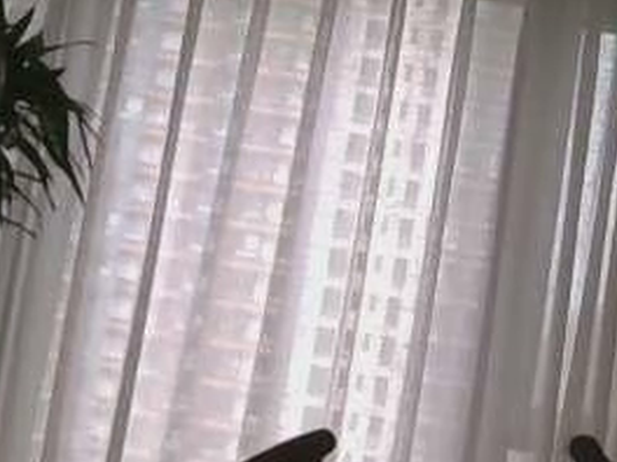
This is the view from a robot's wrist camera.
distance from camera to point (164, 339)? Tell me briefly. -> The distance between the lens and point (164, 339) is 2.49 meters.
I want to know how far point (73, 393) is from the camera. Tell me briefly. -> Point (73, 393) sits 2.47 meters from the camera.
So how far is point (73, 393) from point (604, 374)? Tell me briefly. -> The distance of point (73, 393) from point (604, 374) is about 1.44 meters.
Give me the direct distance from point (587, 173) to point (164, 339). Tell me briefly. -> The distance separating point (587, 173) and point (164, 339) is roughly 1.25 meters.
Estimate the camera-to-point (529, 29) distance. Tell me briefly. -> In camera coordinates, point (529, 29) has a depth of 2.63 meters.
